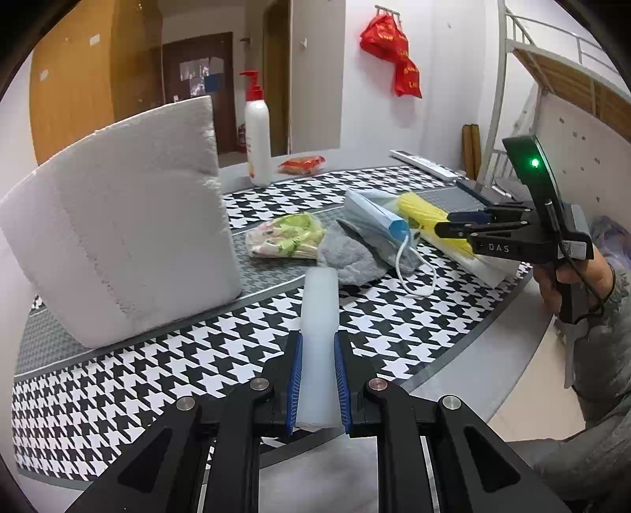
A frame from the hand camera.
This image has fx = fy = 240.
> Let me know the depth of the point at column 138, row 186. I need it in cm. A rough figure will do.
10 centimeters
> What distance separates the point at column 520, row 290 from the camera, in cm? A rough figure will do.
21 centimeters
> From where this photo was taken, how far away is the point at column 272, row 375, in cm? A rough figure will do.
9 centimeters
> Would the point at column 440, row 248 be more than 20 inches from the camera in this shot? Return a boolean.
False
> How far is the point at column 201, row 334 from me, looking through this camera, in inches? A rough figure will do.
7 inches
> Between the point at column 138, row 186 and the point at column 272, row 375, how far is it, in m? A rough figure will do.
0.12 meters
